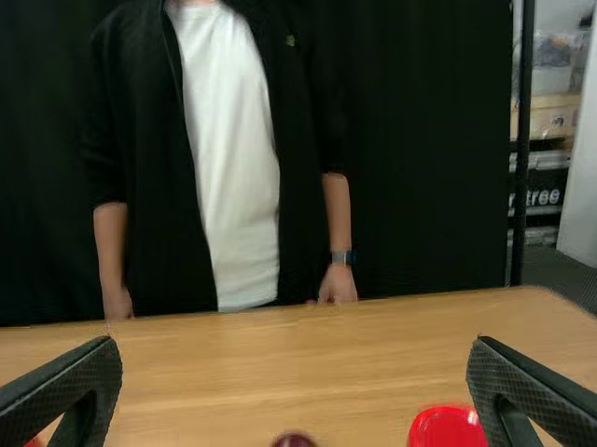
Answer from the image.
Question: Say whether the point at [358, 203] is located less than 20 in from the camera that shot this. (yes/no)
Answer: No

Question: How far does the point at [575, 120] lie from the point of view of this shot? (Unit: inches) Just the number.
Answer: 78.6

Question: What's the depth to the point at [333, 110]? (Unit: inches) Just the number.
Answer: 27.7

Question: Depth estimate for the point at [581, 246], please. (Unit: inches) Just the number.
Answer: 77.3

Question: The point at [530, 173] and the point at [40, 47]: which is further from the camera?
Answer: point at [530, 173]

Question: The point at [575, 120] to the point at [504, 88], how far? (Unit: inches) Just the number.
Answer: 63.6

